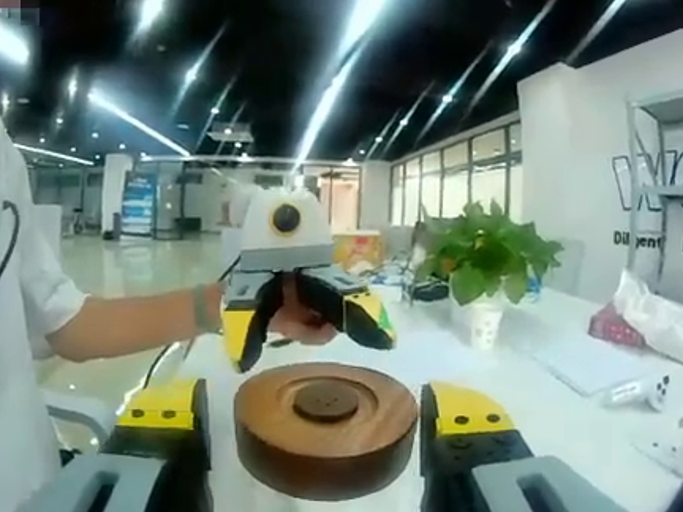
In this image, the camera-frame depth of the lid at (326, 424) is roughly 110mm.
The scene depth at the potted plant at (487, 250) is 711mm.
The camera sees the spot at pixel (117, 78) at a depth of 3211mm.
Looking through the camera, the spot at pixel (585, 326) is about 698mm away.
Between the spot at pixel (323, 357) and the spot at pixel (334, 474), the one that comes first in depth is the spot at pixel (334, 474).
